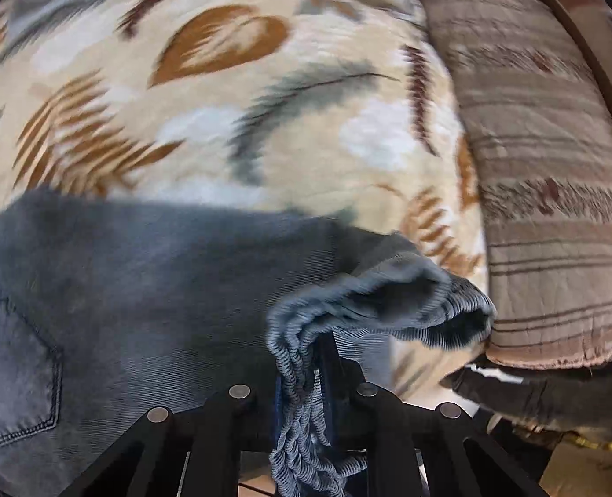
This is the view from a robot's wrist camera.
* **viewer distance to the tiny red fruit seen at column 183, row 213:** tiny red fruit not found
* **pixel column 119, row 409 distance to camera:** 14 centimetres
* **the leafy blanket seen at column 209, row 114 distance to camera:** 22 centimetres
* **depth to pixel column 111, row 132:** 18 centimetres
